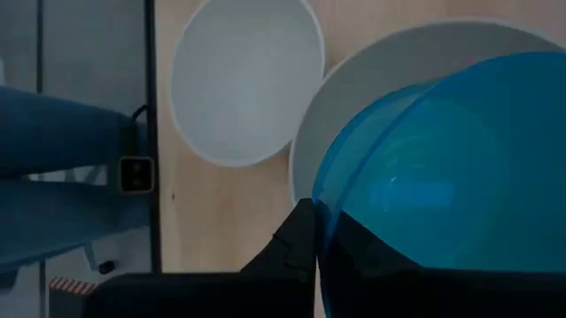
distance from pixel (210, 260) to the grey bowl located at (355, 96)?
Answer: It comes to 23.9 cm.
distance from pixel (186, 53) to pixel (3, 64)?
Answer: It comes to 204.4 cm.
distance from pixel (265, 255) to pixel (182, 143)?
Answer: It comes to 31.6 cm.
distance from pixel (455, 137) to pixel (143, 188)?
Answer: It comes to 33.9 cm.
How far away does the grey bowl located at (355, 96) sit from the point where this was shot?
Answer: I'd estimate 21.0 cm.
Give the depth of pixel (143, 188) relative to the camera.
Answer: 35.1 cm.
